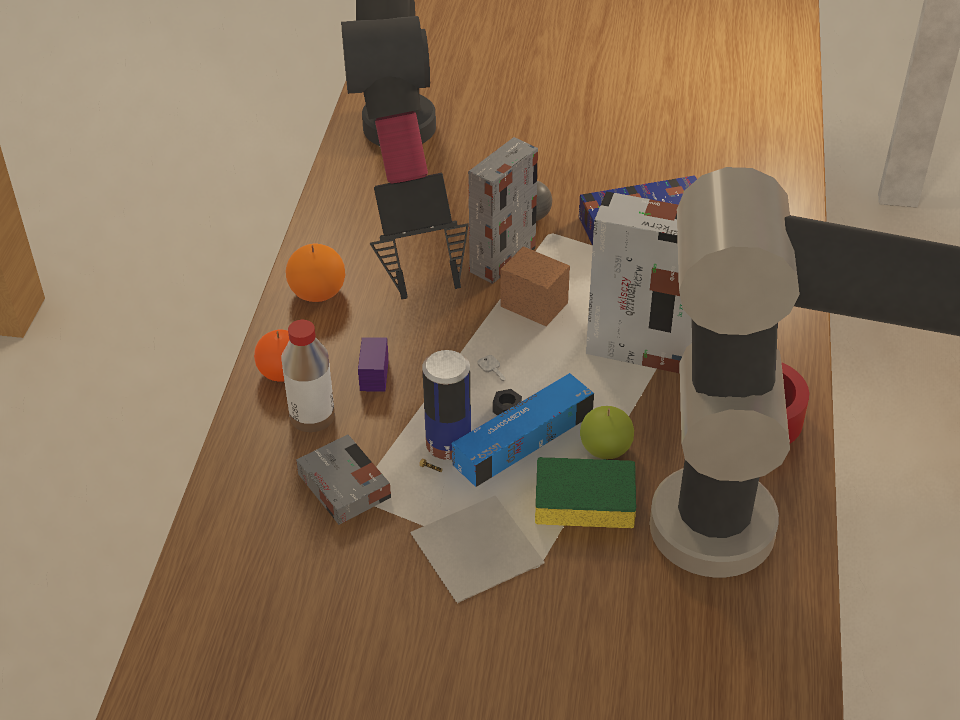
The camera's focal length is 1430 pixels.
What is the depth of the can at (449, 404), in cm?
161.7
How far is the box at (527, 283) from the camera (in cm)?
190.0
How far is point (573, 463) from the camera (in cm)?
160.6
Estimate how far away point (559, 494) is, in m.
1.574
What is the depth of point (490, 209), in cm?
179.3
